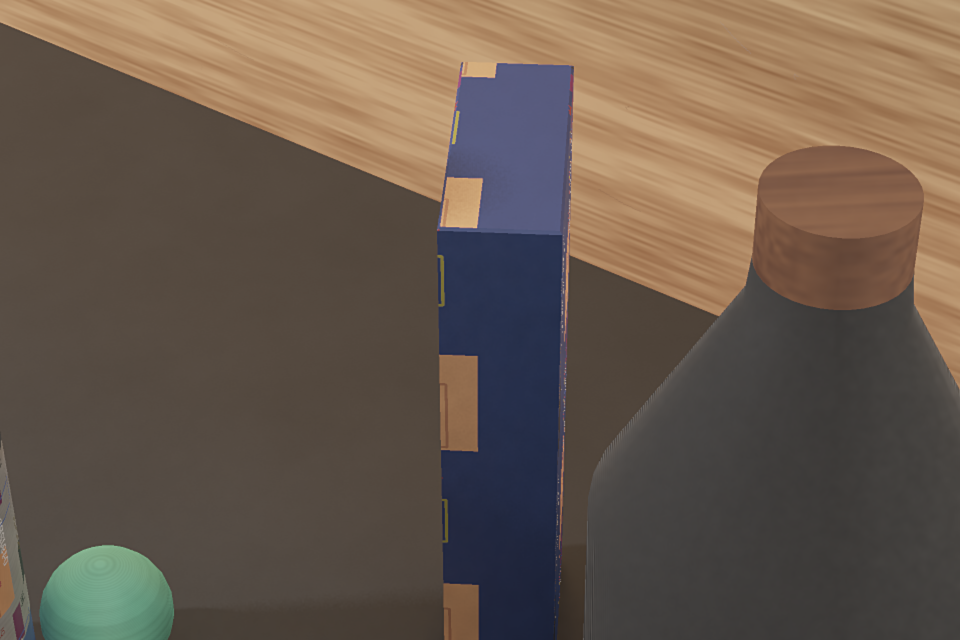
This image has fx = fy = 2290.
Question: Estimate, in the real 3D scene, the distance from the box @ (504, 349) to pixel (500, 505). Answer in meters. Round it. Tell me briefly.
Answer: 0.06 m or so.

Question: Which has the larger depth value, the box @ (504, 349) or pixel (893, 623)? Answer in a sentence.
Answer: The box @ (504, 349) is farther.

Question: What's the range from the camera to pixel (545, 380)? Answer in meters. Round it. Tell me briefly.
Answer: Approximately 0.63 m.

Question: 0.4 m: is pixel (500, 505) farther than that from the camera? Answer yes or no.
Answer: Yes

